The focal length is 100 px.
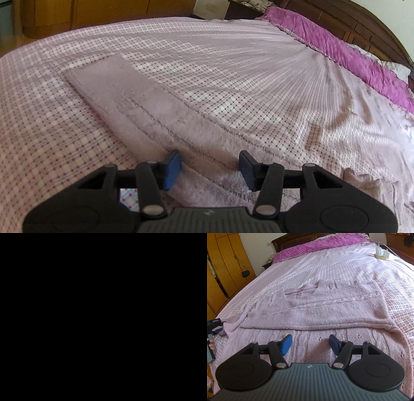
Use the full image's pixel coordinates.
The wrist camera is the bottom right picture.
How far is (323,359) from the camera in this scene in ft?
0.482

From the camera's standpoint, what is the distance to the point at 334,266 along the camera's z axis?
46.2 cm

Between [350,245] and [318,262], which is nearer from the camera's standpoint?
[318,262]

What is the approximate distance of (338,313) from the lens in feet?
0.685

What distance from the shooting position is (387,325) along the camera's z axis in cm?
13.6

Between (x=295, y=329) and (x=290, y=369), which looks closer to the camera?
(x=290, y=369)

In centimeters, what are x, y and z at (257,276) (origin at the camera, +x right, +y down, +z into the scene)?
(-153.7, -109.6, 238.3)

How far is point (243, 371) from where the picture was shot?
4.3 cm

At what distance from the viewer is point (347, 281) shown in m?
0.298

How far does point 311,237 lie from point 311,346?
2.089m

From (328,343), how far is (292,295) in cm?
22.2

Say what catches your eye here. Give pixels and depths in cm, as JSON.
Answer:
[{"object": "checked bedspread", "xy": [336, 265], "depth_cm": 47.1}]

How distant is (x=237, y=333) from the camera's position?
25.2cm

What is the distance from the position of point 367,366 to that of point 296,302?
257 mm

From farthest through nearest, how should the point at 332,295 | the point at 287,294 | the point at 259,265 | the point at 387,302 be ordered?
1. the point at 259,265
2. the point at 287,294
3. the point at 332,295
4. the point at 387,302

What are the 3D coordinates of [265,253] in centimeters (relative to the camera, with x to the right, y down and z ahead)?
(-110.7, -153.6, 189.5)

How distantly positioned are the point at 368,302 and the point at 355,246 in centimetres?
125.2

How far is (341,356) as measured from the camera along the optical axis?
0.219ft
